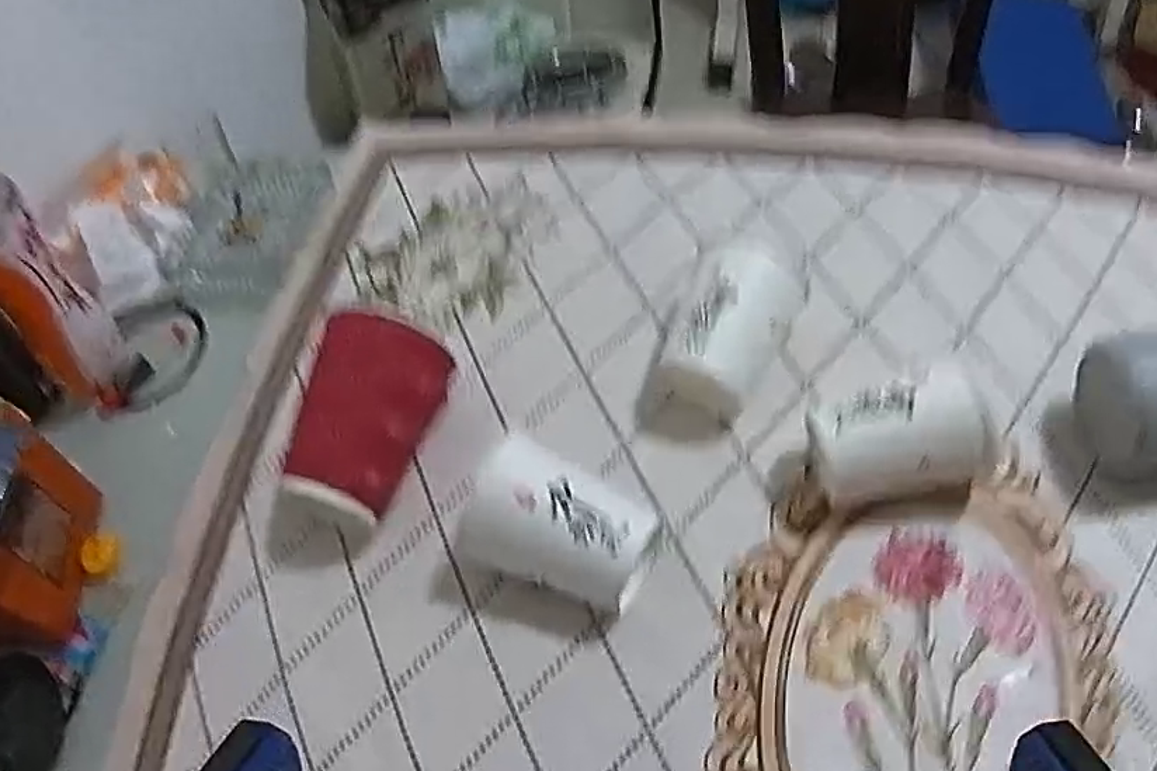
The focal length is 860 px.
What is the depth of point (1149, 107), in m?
1.752
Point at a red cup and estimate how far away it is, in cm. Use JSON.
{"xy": [374, 393], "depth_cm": 45.4}
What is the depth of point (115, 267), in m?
0.575
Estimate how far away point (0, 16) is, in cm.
48.1
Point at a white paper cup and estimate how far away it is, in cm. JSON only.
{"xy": [545, 520], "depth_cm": 40.5}
